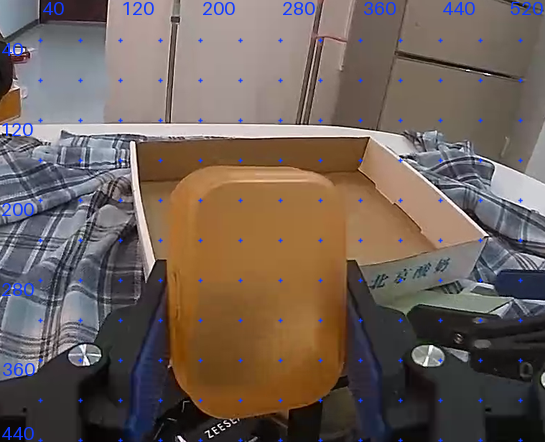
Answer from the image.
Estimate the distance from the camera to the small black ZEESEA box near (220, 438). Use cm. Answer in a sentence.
From where the picture was taken, the small black ZEESEA box near (220, 438) is about 17.9 centimeters away.
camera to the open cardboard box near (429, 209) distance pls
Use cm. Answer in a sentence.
The distance from the camera to the open cardboard box near (429, 209) is 36.7 centimeters.
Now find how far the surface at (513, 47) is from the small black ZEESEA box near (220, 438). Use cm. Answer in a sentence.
The small black ZEESEA box near (220, 438) and the surface at (513, 47) sit about 147.9 centimeters from each other.
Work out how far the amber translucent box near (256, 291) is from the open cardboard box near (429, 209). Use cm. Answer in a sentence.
The segment joining the amber translucent box near (256, 291) and the open cardboard box near (429, 209) has a length of 30.0 centimeters.
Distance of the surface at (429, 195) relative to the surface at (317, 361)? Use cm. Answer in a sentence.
The direct distance between the surface at (317, 361) and the surface at (429, 195) works out to 29.4 centimeters.
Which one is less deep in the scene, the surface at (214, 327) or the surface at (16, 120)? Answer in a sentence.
Of the surface at (214, 327) and the surface at (16, 120), the one in front from the camera's view is the surface at (214, 327).
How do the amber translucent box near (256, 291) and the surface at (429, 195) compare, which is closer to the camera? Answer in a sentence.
In the depth comparison of the amber translucent box near (256, 291) and the surface at (429, 195), the closer one is the amber translucent box near (256, 291).
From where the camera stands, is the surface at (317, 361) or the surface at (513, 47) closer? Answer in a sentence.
Between the surface at (317, 361) and the surface at (513, 47), the one that comes first in depth is the surface at (317, 361).
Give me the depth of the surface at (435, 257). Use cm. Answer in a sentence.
Seen from the camera, the surface at (435, 257) lies at a depth of 29.0 centimeters.
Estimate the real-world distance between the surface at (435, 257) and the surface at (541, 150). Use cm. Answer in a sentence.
The distance separating the surface at (435, 257) and the surface at (541, 150) is roughly 166.5 centimeters.
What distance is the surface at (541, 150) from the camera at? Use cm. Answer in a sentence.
Relative to the camera, the surface at (541, 150) sits at a depth of 157.9 centimeters.
